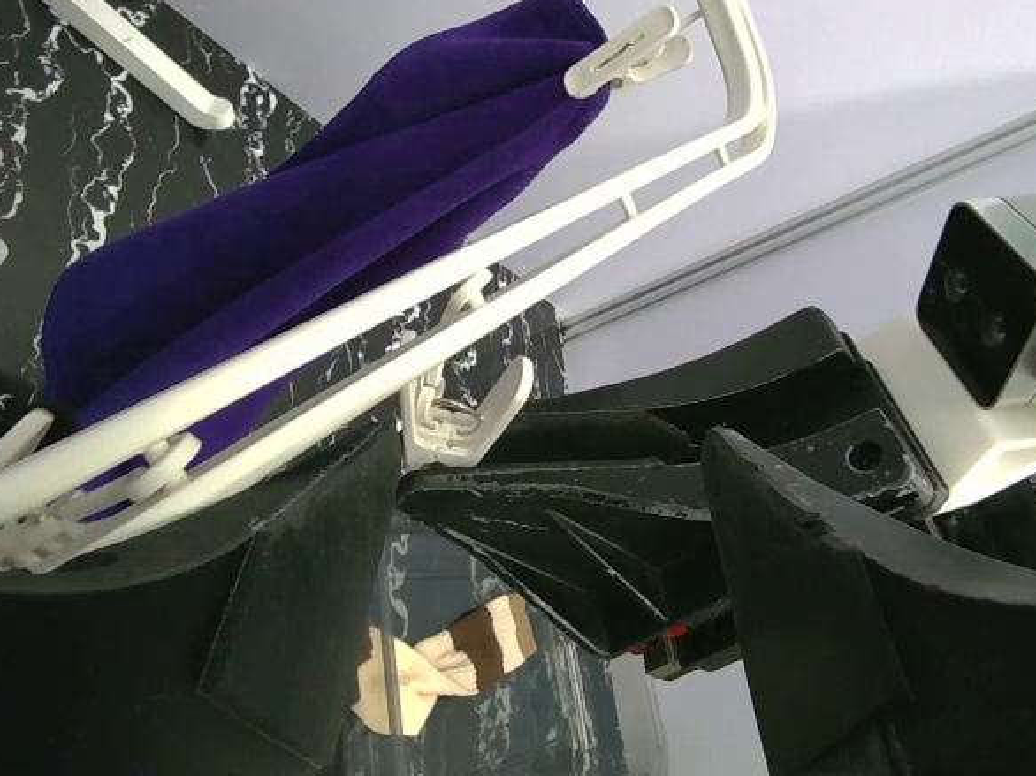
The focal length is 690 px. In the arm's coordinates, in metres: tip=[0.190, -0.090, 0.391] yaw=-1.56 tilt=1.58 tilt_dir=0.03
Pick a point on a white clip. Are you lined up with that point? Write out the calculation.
White clip: pixel (449, 432)
Going straight down, the gripper lands at: (451, 483)
Gap right in the image: about -0.002 m
Gap up in the image: about 0.013 m
Image right, in the arm's axes = (cos(yaw), sin(yaw)) = (cos(-1.56), sin(-1.56)) = (0.011, -1.000)
Image up, in the arm's axes = (-sin(yaw), cos(yaw)) = (1.000, 0.011)
Move = gap right * image right + gap up * image up = -0.002 * (0.011, -1.000) + 0.013 * (1.000, 0.011) = (0.013, 0.002) m
New position = tip + move = (0.190, -0.090) + (0.013, 0.002) = (0.203, -0.088) m
Length of the move = sqrt(0.013^2 + 0.002^2) = 0.013 m
Lined up (within 0.02 m)? 0.013 < 0.02, so yes
